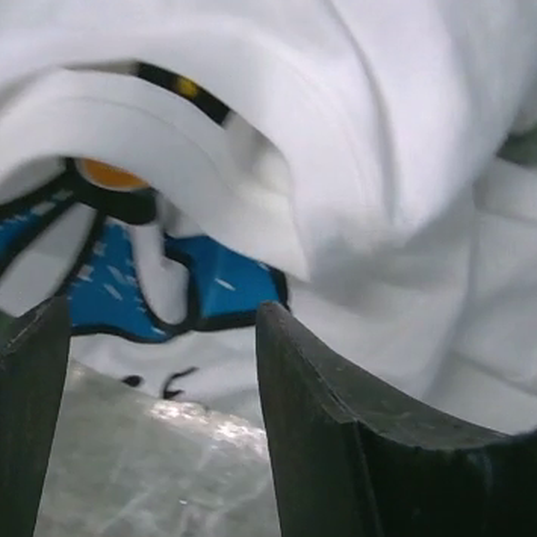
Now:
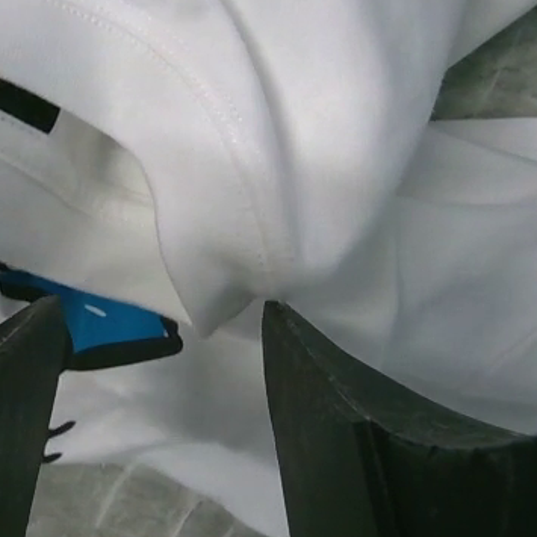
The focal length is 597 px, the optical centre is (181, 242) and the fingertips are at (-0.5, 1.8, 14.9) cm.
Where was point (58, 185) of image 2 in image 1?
[223, 168]
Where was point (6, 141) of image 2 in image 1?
[197, 128]
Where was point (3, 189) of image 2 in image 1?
[190, 160]
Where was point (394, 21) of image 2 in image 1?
[478, 70]
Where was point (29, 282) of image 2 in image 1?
[183, 247]
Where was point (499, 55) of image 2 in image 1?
out of view
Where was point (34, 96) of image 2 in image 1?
[219, 101]
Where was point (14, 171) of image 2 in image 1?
[198, 149]
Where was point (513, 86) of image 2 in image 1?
out of view
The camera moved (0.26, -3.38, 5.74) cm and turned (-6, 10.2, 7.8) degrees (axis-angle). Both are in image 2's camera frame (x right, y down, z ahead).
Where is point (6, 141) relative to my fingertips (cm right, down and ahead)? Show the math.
Match in image 1: (197, 128)
Lens distortion: small
Corrected for the turn = (197, 128) rotated by (6, -10.2, -7.8) degrees = (68, 66)
Shift in y = 66 - 141 = -75 px
Pixels from centre = 66 - 242 = -176 px
Depth = (focal length × move down - pixels from centre × move ahead) / shift = (597 × (-3.38) - (-176) × 5.74) / (-75) = (-2017.86 - (-1010.24)) / (-75) = -1007.62 / (-75) = 13.4 cm
Right of the camera = (x - centre x) × depth / focal length = (6 - 181) × 13.4 / 597 = -3.9 cm
Down from the camera = (y - centre y) × depth / focal length = (141 - 242) × 13.4 / 597 = -2.3 cm
From the fingertips = (right, down, depth) - fingertips = (-3.9, -2.3, 13.4) - (-0.5, 1.8, 14.9) = (-3.4, -4.1, -1.5) cm
Between the fingers? no
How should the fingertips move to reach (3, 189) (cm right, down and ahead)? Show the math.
Match in image 1: (190, 160)
Lens distortion: small
Corrected for the turn = (190, 160) rotated by (6, -10.2, -7.8) degrees = (66, 100)
Shift in y = 100 - 189 = -89 px
Pixels from centre = 100 - 242 = -142 px
Depth = (focal length × move down - pixels from centre × move ahead) / shift = (597 × (-3.38) - (-142) × 5.74) / (-89) = (-2017.86 - (-815.08)) / (-89) = -1202.78 / (-89) = 13.5 cm
Right of the camera = (x - centre x) × depth / focal length = (3 - 181) × 13.5 / 597 = -4.0 cm
Down from the camera = (y - centre y) × depth / focal length = (189 - 242) × 13.5 / 597 = -1.2 cm
From the fingertips = (right, down, depth) - fingertips = (-4.0, -1.2, 13.5) - (-0.5, 1.8, 14.9) = (-3.5, -3.0, -1.4) cm
Between the fingers? no
